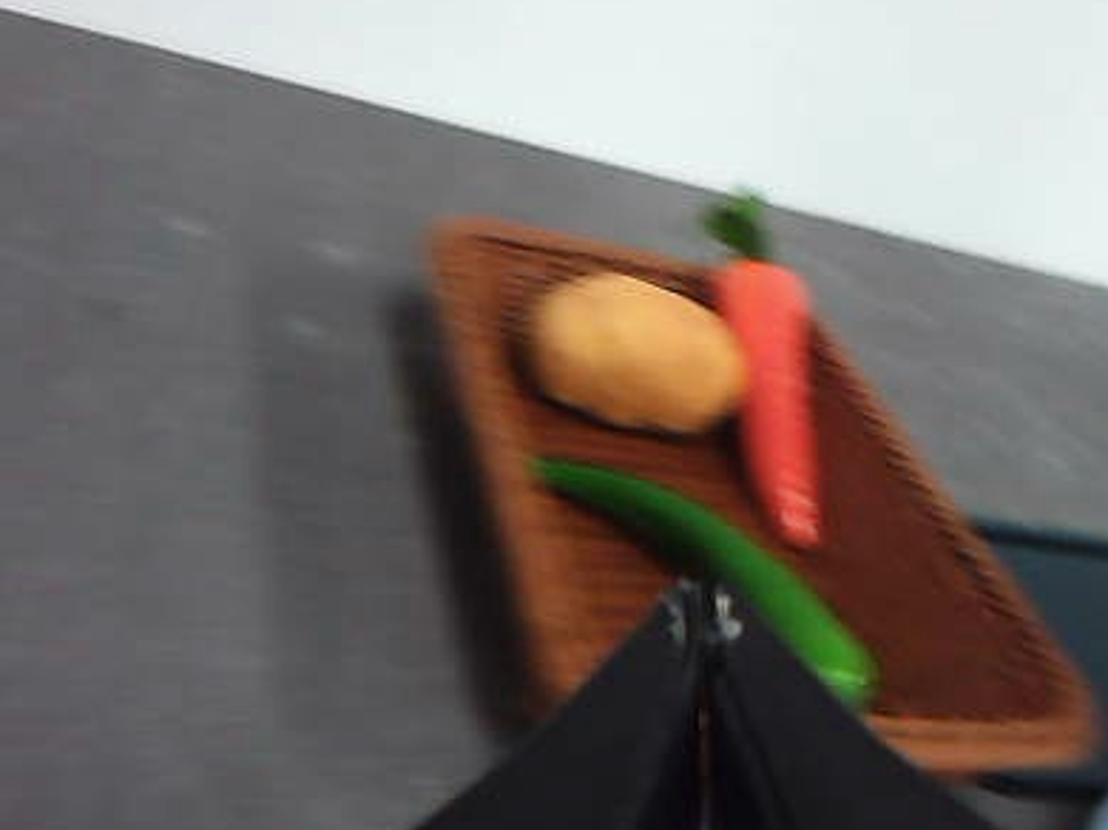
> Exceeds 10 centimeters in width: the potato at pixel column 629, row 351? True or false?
False.
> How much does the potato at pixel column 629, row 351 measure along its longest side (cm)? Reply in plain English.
The true length of the potato at pixel column 629, row 351, not its pixel size, is 9.4 centimeters.
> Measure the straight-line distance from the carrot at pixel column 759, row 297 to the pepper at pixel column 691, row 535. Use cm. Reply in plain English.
The direct distance between the carrot at pixel column 759, row 297 and the pepper at pixel column 691, row 535 works out to 14.7 centimeters.
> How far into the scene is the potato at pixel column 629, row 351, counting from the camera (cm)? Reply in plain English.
The camera sees the potato at pixel column 629, row 351 at a depth of 52.2 centimeters.
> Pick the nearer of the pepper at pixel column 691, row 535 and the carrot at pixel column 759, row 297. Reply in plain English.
Between the pepper at pixel column 691, row 535 and the carrot at pixel column 759, row 297, the one closer to the camera is the pepper.
